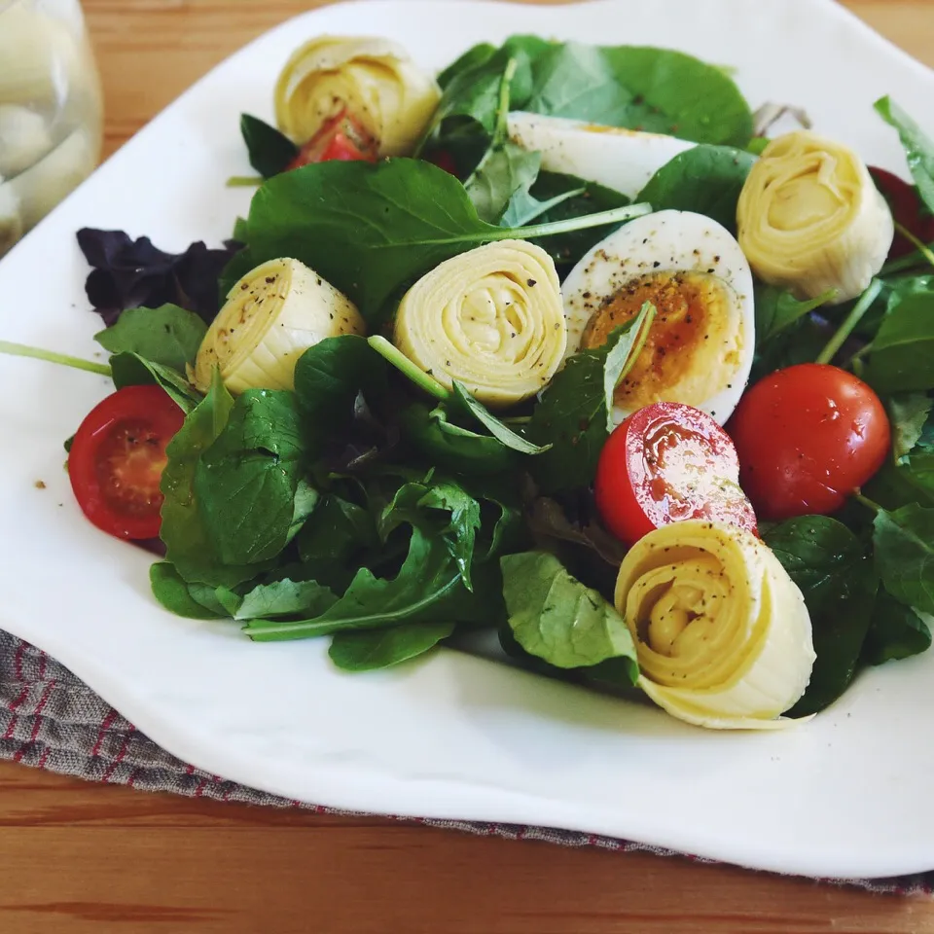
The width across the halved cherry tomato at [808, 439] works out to 2.8 centimetres.
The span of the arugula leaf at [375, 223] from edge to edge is 3.2 centimetres.
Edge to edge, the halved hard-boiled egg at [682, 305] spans 4.3 centimetres.
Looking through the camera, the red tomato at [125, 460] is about 28.2 centimetres away.
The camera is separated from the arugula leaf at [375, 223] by 28.6 centimetres.
